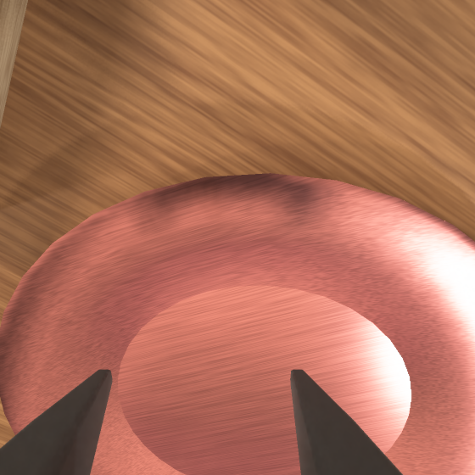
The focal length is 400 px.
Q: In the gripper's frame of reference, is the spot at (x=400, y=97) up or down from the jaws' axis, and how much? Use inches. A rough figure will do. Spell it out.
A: Three inches up.
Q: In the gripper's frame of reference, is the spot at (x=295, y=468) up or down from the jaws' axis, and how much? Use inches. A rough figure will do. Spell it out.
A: Five inches down.
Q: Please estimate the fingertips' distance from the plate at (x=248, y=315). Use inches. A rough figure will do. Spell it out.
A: Two inches.
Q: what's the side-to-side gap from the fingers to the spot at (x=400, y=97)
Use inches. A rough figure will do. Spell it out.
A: Three inches to the right.
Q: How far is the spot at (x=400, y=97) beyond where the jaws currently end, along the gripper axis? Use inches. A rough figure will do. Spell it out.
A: Two inches.
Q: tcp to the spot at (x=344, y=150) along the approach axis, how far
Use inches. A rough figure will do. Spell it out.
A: Two inches.
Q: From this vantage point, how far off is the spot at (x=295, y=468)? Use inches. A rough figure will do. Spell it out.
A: Nine inches.
